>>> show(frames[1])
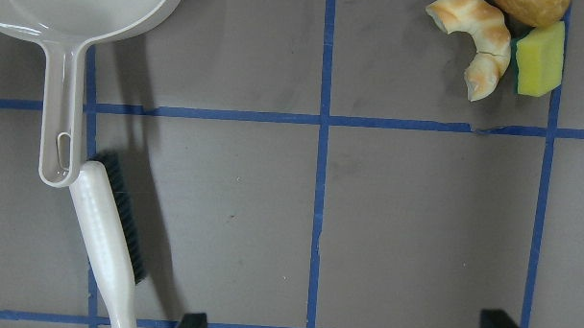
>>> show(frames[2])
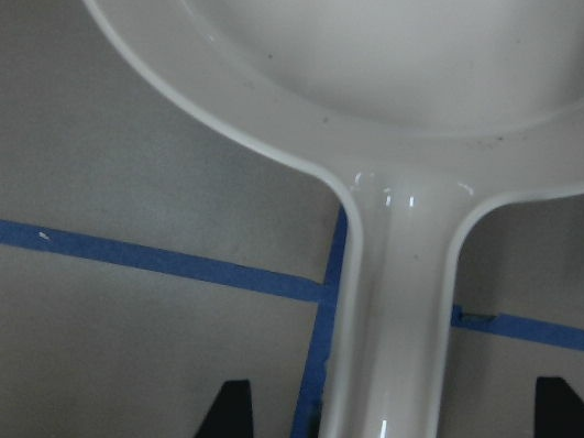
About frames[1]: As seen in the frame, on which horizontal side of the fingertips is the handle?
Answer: left
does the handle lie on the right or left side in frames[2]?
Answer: right
